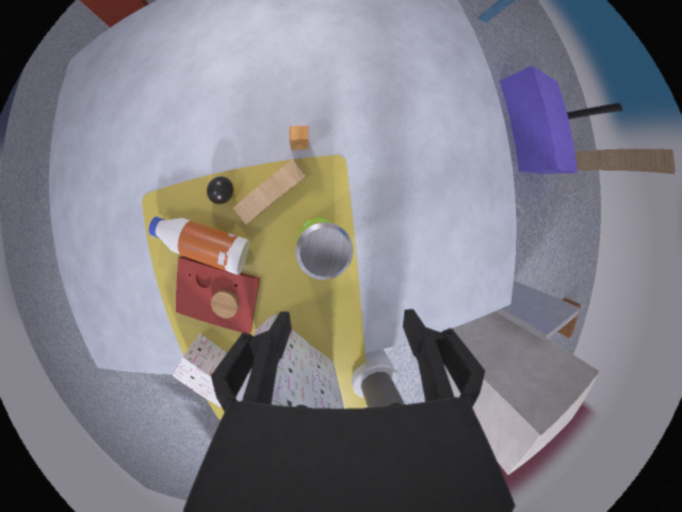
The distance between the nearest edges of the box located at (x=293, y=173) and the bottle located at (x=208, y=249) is 1.8 centimeters.
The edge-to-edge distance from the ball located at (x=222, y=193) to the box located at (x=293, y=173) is 1.2 centimeters.
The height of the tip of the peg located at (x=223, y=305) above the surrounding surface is 1.2 centimeters.
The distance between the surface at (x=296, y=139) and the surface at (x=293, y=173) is 5.2 centimeters.
